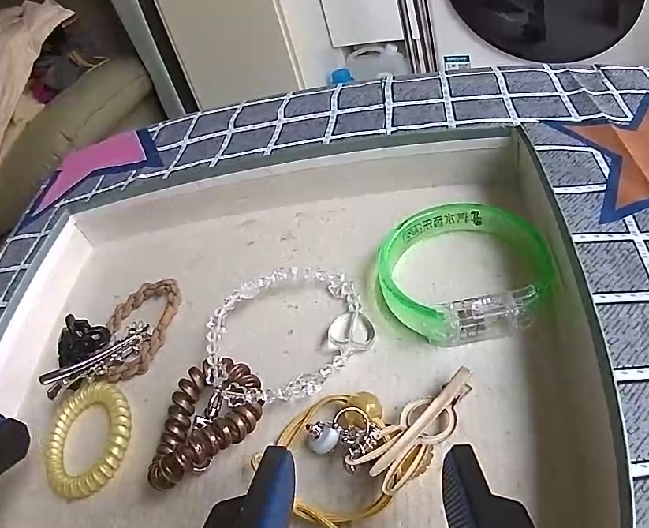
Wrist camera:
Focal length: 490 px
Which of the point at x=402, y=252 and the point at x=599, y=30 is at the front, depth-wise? The point at x=402, y=252
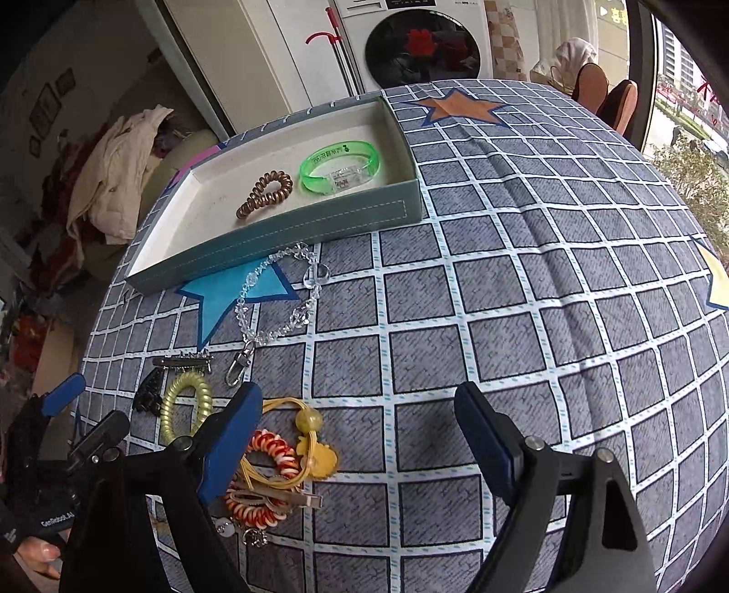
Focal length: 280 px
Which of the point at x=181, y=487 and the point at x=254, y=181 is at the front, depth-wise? The point at x=181, y=487
